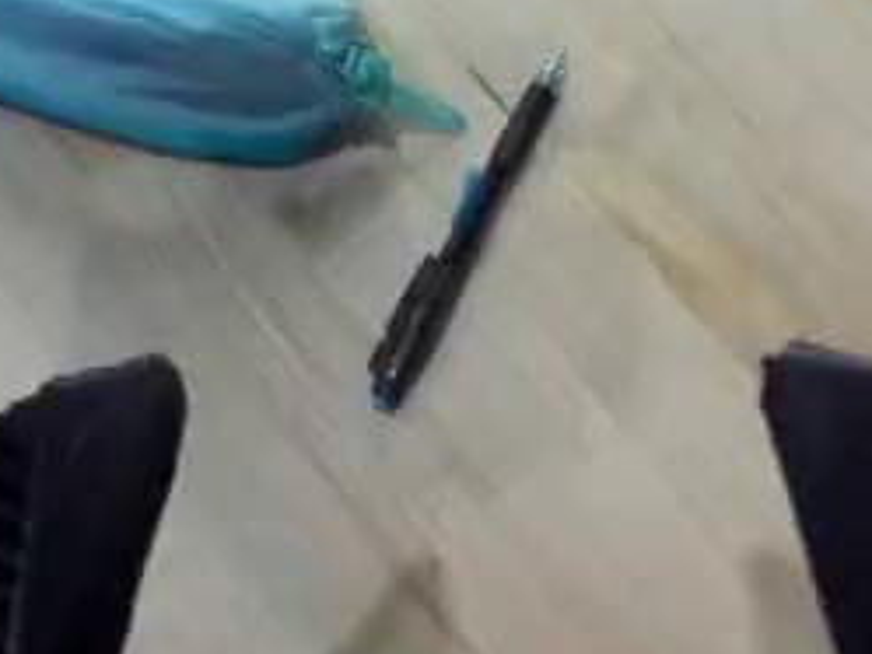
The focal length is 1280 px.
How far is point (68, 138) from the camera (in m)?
0.47
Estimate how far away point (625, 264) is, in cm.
45.2
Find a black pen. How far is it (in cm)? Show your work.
Position in the image: (439, 281)
Endpoints: (376, 407), (550, 60)
Span in pixels = √((550 - 376)² + (407 - 60)²) = 388 px
Actual span ≈ 14.0 cm
Depth = focal length × actual span / span in pixels = 1280 × 14.0 / 388 = 46.2 cm
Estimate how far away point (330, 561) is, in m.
0.43
